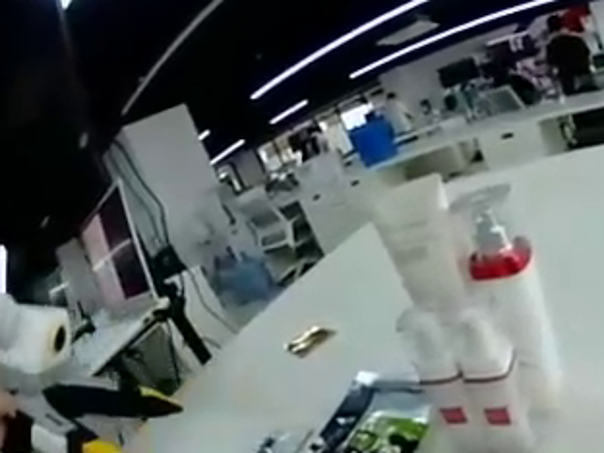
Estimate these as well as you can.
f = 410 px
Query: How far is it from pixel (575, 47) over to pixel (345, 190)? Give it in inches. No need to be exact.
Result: Roughly 106 in.
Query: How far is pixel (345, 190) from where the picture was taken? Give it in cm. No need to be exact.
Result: I'd estimate 297 cm.
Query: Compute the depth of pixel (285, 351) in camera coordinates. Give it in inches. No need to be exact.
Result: Depth: 23 in.
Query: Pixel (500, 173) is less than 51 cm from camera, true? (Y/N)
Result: N
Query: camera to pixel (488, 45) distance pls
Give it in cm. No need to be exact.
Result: Pixel (488, 45) sits about 430 cm away.
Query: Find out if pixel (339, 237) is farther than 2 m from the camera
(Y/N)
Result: Y
